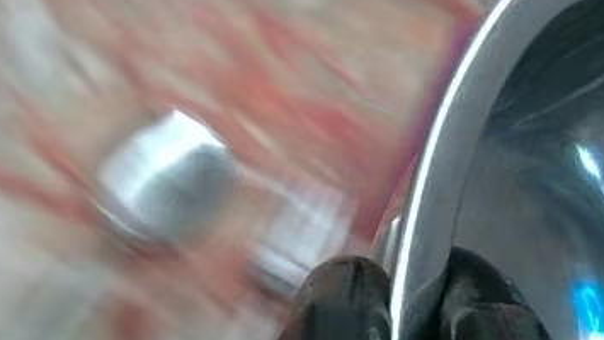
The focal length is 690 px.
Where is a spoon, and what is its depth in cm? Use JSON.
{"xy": [162, 181], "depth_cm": 21.9}
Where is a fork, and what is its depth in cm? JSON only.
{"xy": [291, 243], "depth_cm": 24.8}
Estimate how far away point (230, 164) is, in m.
0.267
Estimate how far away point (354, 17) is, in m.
0.407
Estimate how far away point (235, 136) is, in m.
0.281
